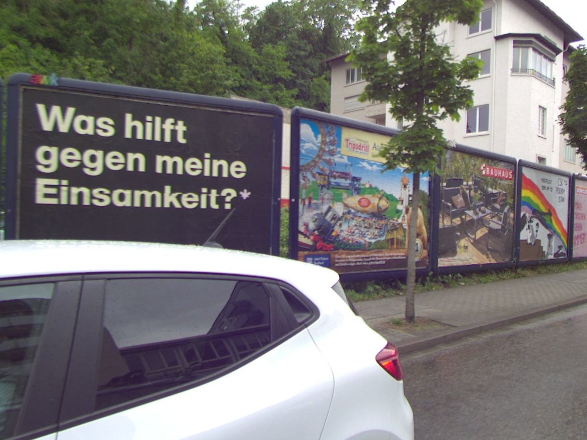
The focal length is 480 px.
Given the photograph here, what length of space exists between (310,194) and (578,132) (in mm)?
9127

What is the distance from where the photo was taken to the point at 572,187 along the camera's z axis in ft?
49.7

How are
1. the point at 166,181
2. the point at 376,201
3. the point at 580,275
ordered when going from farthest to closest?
the point at 580,275 → the point at 376,201 → the point at 166,181

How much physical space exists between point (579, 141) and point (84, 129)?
12011mm

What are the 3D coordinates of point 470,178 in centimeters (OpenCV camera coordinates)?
(417, -94, 1115)

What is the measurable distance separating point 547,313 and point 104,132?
311 inches

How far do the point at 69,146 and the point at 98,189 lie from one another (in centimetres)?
68

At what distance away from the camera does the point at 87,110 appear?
6869 mm

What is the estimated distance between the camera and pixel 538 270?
13.6 meters

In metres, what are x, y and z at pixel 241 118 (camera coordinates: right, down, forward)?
(-0.81, -1.53, 7.59)

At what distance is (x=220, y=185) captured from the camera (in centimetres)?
754

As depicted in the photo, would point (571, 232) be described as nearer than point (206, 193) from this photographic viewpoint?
No

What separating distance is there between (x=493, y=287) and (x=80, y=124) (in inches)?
337

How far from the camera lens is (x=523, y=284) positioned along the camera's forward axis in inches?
432

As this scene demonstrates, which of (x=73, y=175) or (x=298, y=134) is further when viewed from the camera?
(x=298, y=134)

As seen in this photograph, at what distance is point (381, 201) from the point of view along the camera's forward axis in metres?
9.22

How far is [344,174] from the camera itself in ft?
28.0

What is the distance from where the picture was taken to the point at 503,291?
9.87m

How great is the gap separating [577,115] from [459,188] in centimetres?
426

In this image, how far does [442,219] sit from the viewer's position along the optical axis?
411 inches

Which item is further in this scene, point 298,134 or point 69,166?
point 298,134

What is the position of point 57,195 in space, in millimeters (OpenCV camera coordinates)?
(-3230, -329, 6730)

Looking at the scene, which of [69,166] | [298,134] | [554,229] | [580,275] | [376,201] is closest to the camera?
[69,166]
